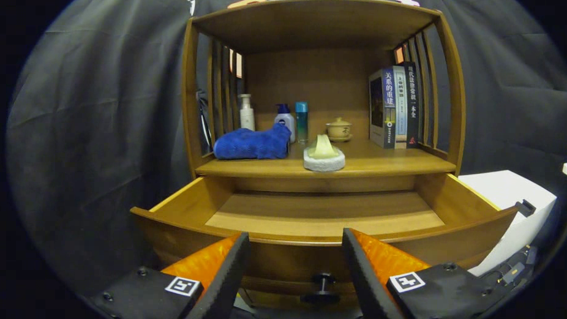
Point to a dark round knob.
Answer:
(322, 287)

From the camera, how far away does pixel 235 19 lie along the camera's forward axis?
32.9cm

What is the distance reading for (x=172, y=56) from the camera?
87.5 centimetres

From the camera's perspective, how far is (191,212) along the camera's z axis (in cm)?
33.7

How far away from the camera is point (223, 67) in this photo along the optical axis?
0.504 meters

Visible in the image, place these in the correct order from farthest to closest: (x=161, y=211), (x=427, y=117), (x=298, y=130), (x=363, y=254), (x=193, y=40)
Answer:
(x=298, y=130) → (x=427, y=117) → (x=193, y=40) → (x=161, y=211) → (x=363, y=254)

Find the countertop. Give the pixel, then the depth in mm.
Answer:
[388, 163], 365 mm

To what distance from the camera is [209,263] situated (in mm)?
100

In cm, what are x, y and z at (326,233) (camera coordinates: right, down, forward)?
(7.4, 15.3, 32.4)

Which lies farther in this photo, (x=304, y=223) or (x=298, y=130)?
(x=298, y=130)

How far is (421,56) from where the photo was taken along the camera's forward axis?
36.1 cm

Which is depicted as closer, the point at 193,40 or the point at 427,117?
the point at 193,40

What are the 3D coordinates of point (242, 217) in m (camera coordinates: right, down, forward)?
(-0.089, 0.142, 0.400)

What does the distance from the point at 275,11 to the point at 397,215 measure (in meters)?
0.565

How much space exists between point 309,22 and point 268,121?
16.97 inches

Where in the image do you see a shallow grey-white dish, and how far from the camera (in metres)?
[324,157], 0.354 metres

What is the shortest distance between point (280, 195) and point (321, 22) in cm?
51.7

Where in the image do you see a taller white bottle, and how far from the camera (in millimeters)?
(247, 112), 622 millimeters

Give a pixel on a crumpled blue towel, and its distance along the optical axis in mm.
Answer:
[252,144], 435 mm

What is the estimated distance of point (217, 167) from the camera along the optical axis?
40.5cm

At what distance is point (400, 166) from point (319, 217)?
199mm

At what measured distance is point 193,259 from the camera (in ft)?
0.330

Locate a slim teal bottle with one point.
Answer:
[301,121]
